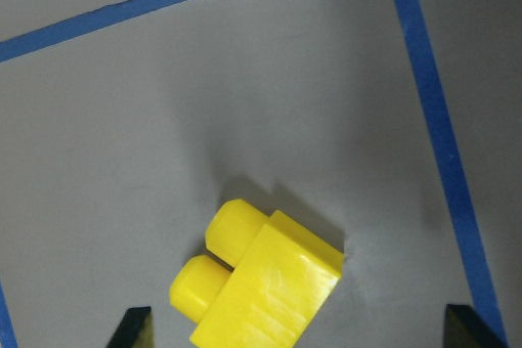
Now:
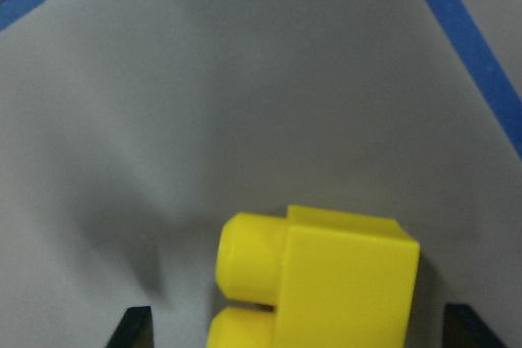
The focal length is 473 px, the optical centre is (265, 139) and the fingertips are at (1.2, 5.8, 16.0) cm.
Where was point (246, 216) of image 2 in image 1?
[243, 203]
